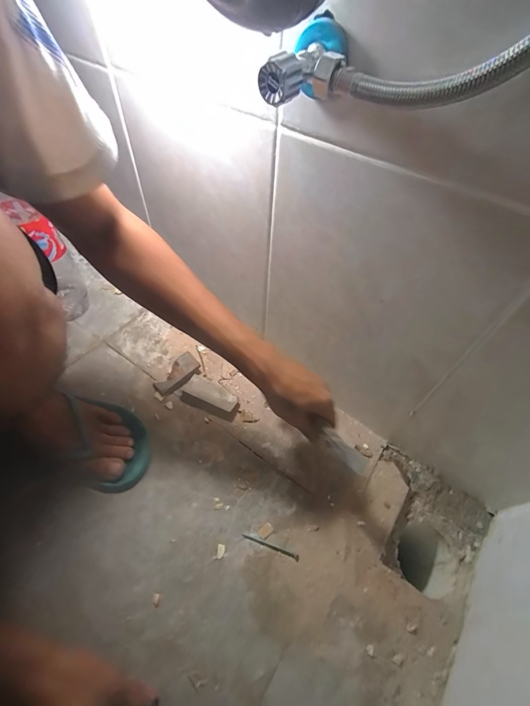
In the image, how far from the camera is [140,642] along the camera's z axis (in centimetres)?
35.4

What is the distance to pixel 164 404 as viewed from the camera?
0.523 meters

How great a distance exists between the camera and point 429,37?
0.210 meters

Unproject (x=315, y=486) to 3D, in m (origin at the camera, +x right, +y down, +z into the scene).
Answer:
(0.073, 0.192, 0.462)

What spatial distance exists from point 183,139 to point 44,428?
0.418 m

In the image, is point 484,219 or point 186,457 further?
point 186,457

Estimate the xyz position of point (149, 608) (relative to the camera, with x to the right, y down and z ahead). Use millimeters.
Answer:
(-132, 293, 369)

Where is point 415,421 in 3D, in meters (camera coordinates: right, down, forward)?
(0.210, 0.096, 0.450)

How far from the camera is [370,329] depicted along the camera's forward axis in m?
0.389

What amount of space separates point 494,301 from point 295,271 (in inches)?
8.45

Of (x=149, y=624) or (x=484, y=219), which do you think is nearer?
(x=484, y=219)

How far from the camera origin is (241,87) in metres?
0.298

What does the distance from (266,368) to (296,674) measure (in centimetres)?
32.8

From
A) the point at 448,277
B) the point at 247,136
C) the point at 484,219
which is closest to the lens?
the point at 484,219

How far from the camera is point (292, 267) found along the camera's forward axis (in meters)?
0.407

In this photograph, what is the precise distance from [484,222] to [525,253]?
0.038 m

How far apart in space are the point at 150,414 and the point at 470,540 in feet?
1.649

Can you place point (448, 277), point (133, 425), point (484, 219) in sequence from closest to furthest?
point (484, 219), point (448, 277), point (133, 425)

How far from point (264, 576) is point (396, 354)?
1.034 feet

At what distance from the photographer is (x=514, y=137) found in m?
0.207

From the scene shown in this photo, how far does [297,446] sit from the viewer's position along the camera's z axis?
0.493m

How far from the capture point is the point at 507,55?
0.175m
